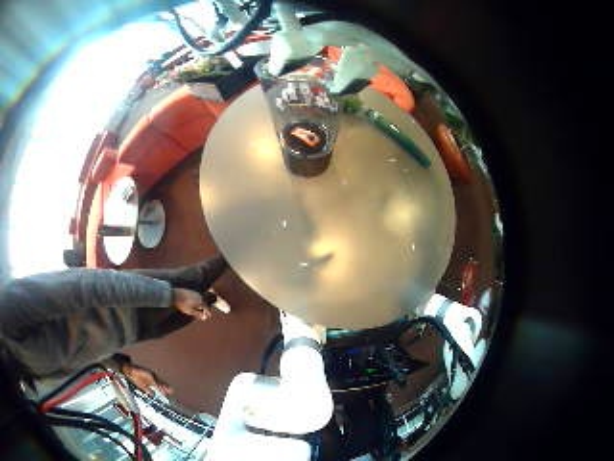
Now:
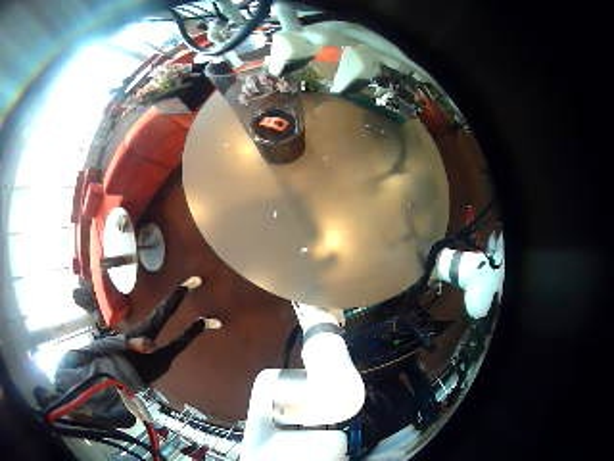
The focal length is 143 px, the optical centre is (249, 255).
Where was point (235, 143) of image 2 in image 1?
[261, 142]
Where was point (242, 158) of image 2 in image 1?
[264, 159]
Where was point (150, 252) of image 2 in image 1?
[149, 229]
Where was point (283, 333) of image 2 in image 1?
[264, 338]
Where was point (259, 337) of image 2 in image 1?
[239, 335]
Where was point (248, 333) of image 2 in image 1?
[228, 329]
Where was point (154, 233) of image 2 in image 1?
[157, 210]
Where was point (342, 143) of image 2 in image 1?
[364, 168]
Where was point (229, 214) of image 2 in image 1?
[238, 210]
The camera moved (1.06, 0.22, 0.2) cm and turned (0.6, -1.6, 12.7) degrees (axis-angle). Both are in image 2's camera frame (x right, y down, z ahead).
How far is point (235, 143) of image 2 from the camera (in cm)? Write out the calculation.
Same point in image 1: (261, 142)
Lens distortion: too large to triangulate
Depth by eye ≈ 34.1 cm
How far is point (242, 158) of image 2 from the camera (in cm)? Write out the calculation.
Same point in image 1: (264, 159)
Lens distortion: too large to triangulate
Depth by eye ≈ 34.1 cm
